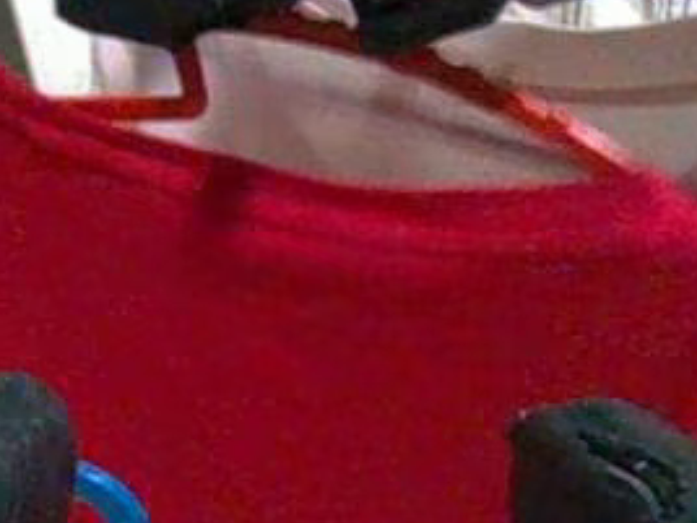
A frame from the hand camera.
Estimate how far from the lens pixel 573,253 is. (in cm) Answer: Around 23.4cm.
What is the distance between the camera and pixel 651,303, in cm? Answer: Around 23.3cm.
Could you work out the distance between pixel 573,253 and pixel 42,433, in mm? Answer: Around 166mm.
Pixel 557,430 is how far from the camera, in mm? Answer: Around 94mm.
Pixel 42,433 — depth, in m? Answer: Around 0.085m.
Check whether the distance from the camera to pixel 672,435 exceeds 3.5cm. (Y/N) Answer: Y.
